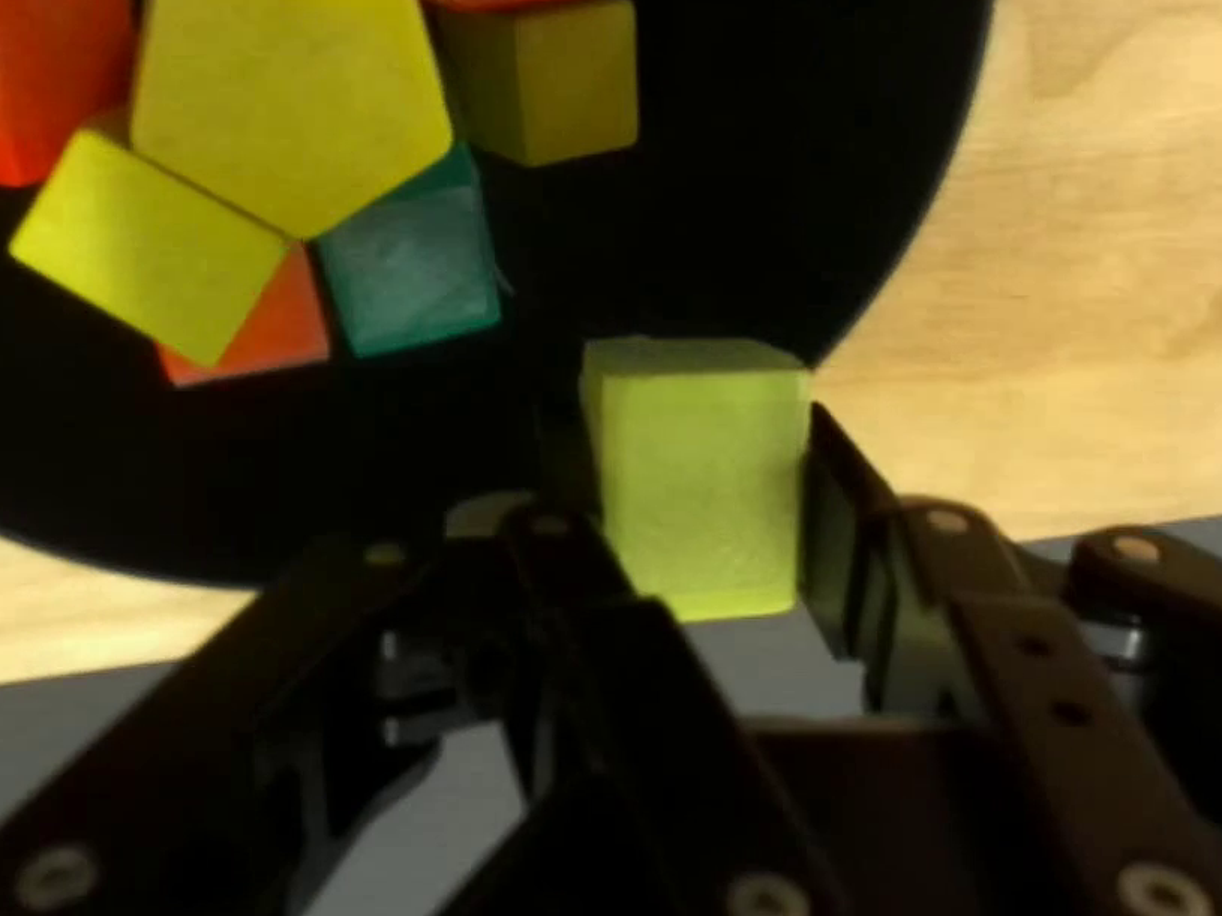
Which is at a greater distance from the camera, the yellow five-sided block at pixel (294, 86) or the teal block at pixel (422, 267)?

teal block

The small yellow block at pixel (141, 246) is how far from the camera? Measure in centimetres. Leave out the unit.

13.3

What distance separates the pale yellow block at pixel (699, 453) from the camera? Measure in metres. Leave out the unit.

0.152

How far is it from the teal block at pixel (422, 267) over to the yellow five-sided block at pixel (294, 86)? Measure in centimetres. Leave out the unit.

5.4

